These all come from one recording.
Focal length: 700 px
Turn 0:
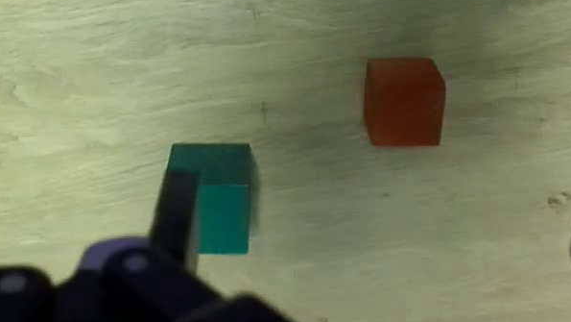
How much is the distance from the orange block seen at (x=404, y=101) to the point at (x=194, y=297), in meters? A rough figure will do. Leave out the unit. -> 0.32
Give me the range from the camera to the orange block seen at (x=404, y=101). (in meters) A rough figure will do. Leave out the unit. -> 0.40
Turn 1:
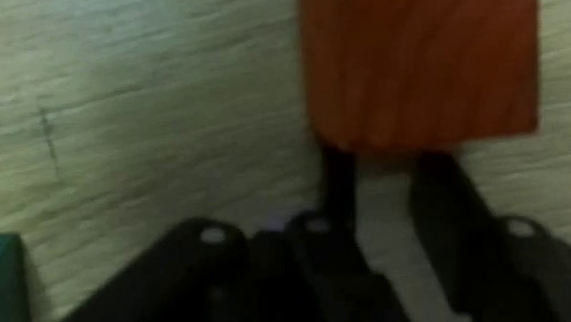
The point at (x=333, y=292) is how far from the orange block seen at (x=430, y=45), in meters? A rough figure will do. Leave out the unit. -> 0.05
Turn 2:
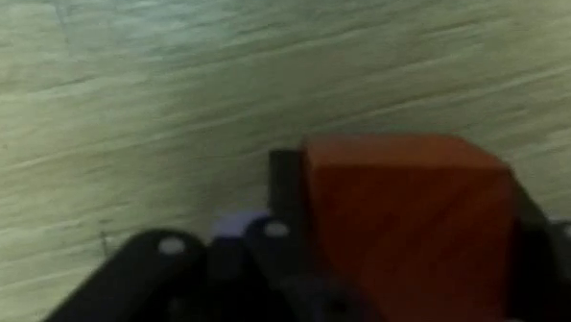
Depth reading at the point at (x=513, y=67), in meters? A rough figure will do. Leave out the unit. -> 0.19
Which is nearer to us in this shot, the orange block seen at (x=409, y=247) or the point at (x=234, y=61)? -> orange block seen at (x=409, y=247)
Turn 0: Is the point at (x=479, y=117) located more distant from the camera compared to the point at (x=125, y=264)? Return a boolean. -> True
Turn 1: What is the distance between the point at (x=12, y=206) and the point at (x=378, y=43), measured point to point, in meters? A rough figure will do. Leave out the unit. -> 0.10
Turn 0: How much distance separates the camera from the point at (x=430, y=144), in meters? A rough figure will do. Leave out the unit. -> 0.42
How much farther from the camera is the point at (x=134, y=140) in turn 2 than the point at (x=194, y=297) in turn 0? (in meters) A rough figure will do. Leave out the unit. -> 0.08
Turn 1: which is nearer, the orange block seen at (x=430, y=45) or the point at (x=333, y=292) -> point at (x=333, y=292)
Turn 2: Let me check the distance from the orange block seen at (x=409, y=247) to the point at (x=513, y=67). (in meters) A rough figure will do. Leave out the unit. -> 0.07
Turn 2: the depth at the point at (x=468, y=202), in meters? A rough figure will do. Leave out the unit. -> 0.14
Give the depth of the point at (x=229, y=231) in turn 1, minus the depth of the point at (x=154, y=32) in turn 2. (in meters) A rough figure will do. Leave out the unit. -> -0.05
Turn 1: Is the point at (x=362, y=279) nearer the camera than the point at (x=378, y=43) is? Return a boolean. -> True
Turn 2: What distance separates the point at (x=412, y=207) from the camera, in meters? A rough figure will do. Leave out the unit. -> 0.14
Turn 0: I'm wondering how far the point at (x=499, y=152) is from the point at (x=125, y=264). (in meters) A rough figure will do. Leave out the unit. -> 0.38
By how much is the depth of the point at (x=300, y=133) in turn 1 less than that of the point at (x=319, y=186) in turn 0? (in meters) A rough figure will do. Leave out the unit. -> 0.30
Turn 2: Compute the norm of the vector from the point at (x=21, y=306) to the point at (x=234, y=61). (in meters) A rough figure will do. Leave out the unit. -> 0.09
